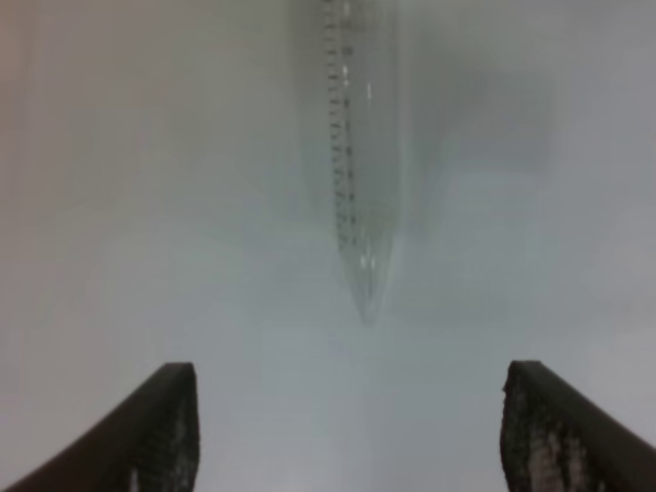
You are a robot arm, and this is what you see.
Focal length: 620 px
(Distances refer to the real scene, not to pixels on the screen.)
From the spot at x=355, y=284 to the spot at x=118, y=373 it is 0.09 m.
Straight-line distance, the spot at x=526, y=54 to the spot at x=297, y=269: 0.09 m.
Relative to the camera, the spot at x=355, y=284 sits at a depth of 0.20 m.
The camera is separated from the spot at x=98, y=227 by 0.20 m.
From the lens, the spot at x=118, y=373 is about 0.21 m away.
